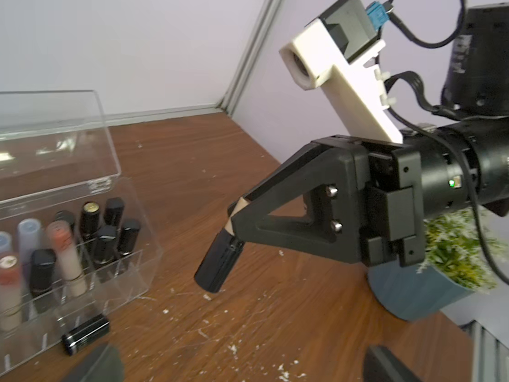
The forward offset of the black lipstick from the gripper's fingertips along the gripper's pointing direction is ninety-five millimetres.
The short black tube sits two hundred seventy-five millimetres from the gripper's fingertips.
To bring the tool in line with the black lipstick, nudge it left.
